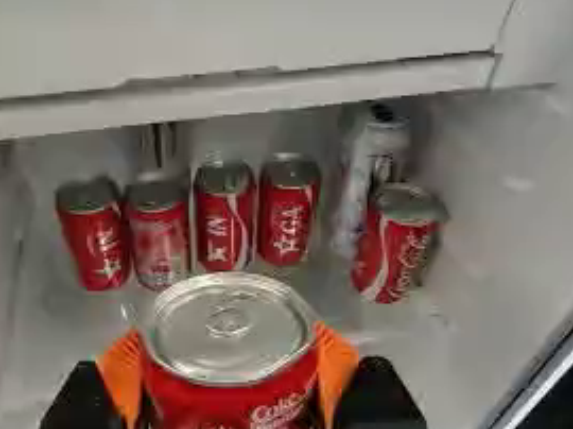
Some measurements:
Tell me how wide the red soda can @ <406, 215> is.
A: 6.0 cm
B: 12.8 cm
C: 1.3 cm
D: 2.8 cm
Answer: A
What is the longest dimension of the red soda can @ <406, 215>?
A: 1.2 cm
B: 2.5 cm
C: 5.2 cm
D: 10.6 cm
Answer: D
